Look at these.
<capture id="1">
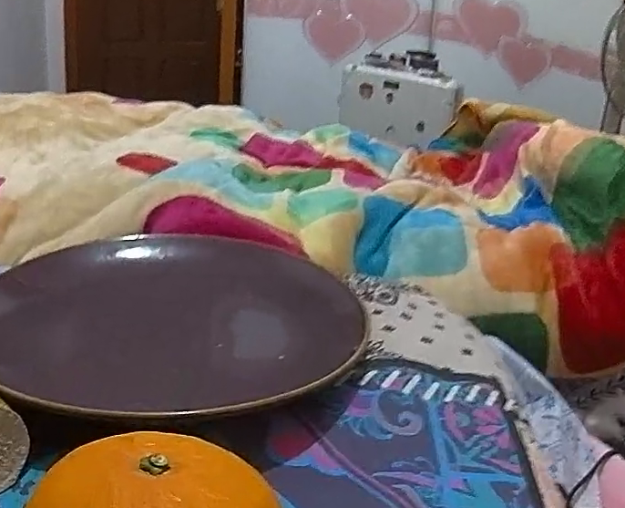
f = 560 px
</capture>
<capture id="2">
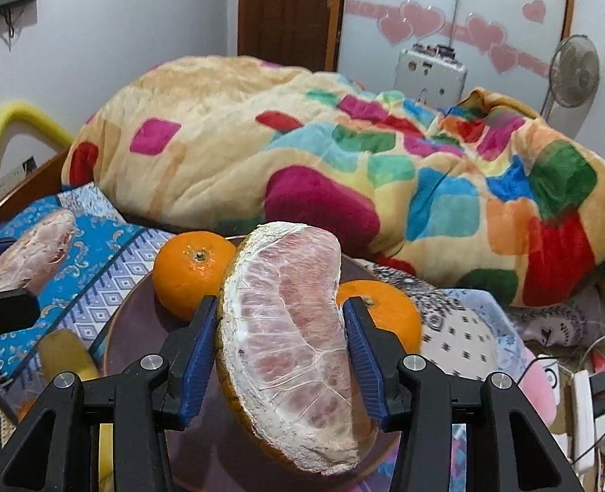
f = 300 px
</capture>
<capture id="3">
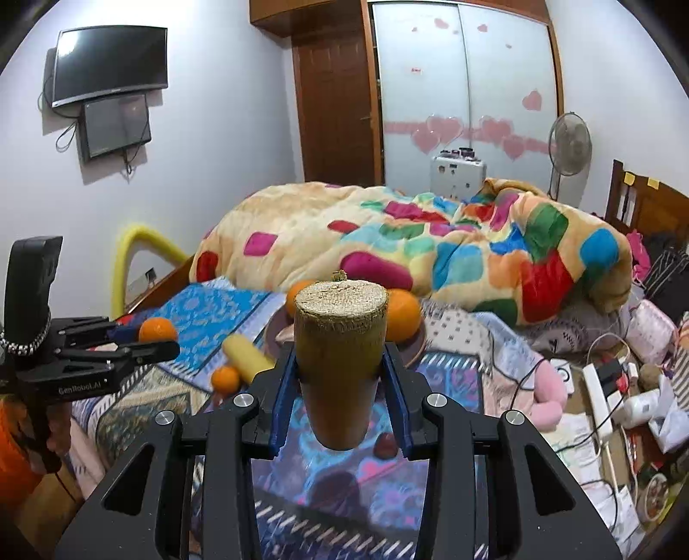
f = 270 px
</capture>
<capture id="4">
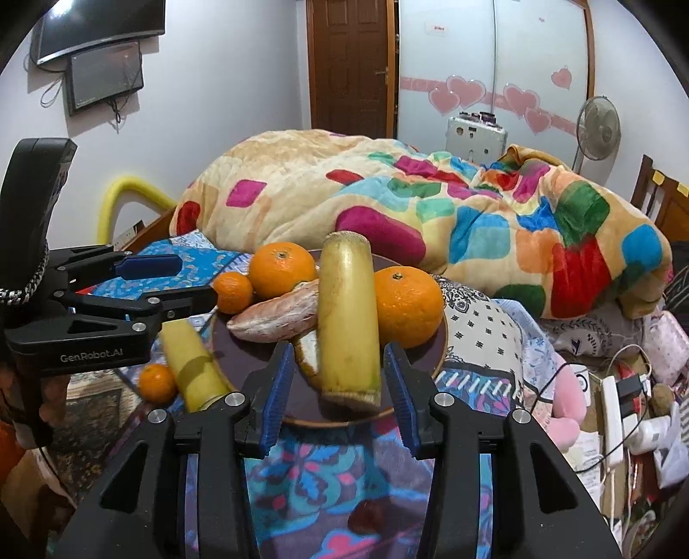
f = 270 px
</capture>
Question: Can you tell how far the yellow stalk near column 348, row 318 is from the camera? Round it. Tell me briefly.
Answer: Its depth is about 15 cm.

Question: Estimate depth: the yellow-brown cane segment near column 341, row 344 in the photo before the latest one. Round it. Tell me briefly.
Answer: Looks like 9 cm.

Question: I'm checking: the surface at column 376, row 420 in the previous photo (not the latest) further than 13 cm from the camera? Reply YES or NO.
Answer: YES

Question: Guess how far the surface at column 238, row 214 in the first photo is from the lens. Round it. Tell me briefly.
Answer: I'd say 51 cm.

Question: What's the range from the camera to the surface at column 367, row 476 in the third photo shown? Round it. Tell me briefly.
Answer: Looks like 18 cm.

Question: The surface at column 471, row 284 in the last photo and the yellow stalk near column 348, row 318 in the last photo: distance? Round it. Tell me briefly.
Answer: roughly 34 cm

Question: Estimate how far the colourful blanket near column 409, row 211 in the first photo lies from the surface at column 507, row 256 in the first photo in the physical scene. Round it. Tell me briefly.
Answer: The distance is about 13 cm.

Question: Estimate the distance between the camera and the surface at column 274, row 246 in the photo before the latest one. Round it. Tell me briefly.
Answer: I'd estimate 67 cm.

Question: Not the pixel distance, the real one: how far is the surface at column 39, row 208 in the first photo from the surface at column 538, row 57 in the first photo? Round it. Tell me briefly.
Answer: roughly 196 cm

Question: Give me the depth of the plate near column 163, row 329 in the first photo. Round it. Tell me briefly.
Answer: Close to 27 cm.

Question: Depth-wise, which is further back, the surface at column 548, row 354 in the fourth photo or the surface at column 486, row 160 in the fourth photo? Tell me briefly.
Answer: The surface at column 486, row 160 in the fourth photo.

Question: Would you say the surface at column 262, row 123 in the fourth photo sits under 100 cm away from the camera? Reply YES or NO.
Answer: NO

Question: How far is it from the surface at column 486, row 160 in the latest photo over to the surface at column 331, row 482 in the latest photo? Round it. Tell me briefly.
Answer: Approximately 167 cm.

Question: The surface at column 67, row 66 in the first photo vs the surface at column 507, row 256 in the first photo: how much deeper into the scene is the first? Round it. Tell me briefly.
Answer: Around 204 cm deeper.

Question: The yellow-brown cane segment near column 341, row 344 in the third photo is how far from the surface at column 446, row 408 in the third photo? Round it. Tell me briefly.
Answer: About 4 cm, straight-line.

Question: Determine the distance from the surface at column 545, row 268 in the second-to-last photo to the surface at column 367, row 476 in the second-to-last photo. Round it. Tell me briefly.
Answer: Roughly 57 cm.

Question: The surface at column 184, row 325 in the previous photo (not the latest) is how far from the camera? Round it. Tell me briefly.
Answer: Somewhere near 38 cm.

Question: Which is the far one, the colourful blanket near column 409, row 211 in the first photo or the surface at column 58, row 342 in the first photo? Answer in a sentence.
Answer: The colourful blanket near column 409, row 211 in the first photo is further away.

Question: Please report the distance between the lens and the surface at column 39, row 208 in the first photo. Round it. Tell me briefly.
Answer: Estimated at 55 cm.

